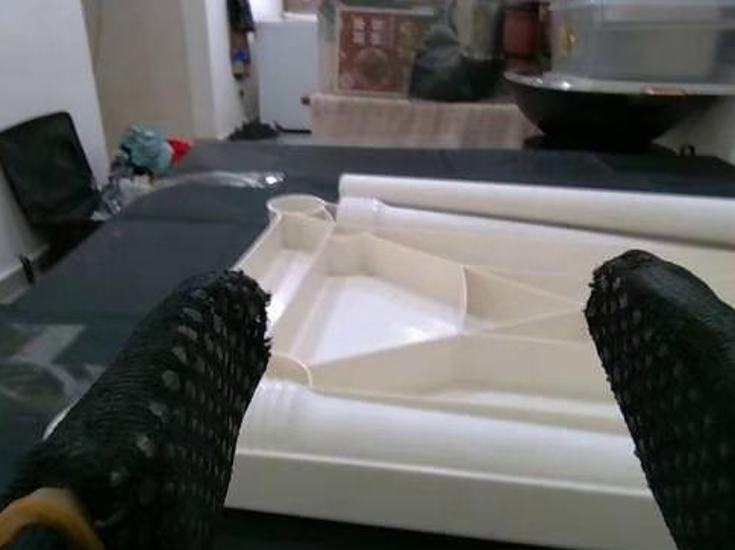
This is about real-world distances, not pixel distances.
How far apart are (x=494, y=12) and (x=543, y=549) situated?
120.3 centimetres

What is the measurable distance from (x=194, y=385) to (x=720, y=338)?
6.1cm

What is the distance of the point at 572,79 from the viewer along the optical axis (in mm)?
969

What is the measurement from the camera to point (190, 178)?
0.748 metres

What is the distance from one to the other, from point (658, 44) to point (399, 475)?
2.926ft

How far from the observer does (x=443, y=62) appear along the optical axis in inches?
49.47

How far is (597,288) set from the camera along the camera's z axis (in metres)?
0.099

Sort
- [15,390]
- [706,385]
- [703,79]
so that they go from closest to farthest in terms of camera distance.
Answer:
[706,385]
[15,390]
[703,79]

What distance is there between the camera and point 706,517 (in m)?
0.068

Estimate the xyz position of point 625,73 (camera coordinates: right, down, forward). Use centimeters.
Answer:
(39.0, -30.4, 92.3)

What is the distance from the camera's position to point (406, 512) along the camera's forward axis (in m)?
0.233

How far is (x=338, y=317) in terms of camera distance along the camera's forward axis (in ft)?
1.384

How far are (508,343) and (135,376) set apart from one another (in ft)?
0.954

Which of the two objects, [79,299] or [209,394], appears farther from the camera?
[79,299]

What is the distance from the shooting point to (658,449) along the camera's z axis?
0.079 m

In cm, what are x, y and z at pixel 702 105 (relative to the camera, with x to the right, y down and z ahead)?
(51.5, -26.0, 93.6)

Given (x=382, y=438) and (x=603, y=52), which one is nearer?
(x=382, y=438)

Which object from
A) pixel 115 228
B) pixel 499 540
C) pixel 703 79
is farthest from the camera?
pixel 703 79

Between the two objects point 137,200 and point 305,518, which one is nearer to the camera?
point 305,518

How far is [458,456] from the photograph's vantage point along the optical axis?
0.238 meters

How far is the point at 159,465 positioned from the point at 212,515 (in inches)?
0.67

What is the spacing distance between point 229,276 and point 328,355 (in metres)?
0.285

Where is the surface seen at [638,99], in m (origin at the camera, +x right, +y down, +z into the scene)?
(0.404, -0.261, 0.909)
